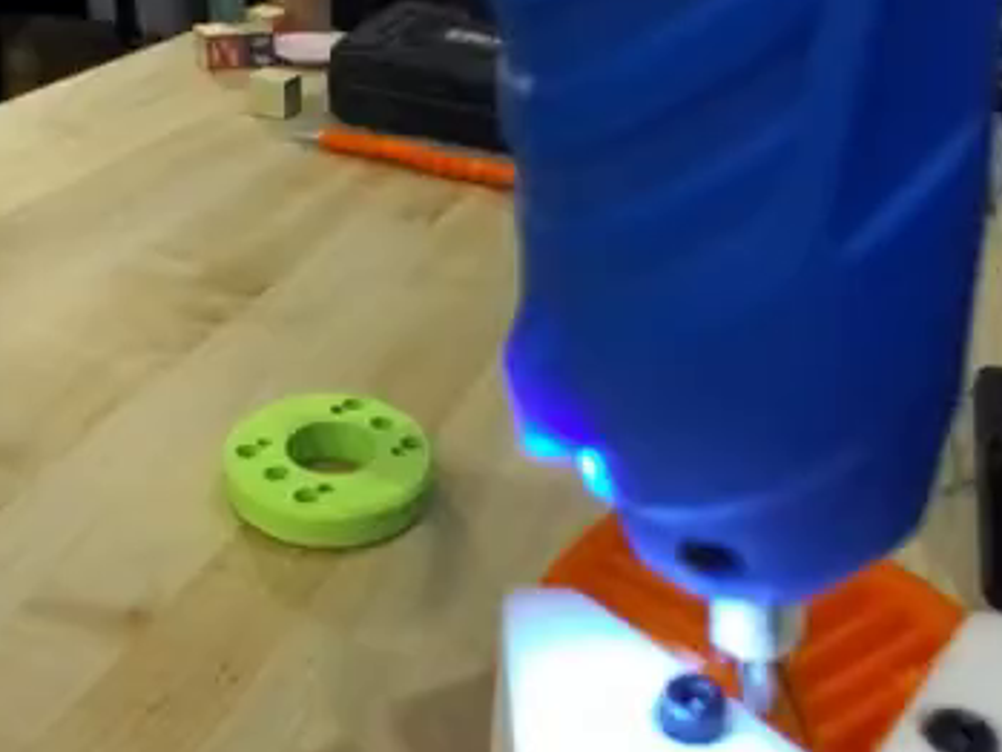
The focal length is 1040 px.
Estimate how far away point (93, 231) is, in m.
0.629
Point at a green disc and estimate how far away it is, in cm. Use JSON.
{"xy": [331, 463], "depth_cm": 45.6}
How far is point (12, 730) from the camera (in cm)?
33.5
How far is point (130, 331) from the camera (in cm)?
54.0
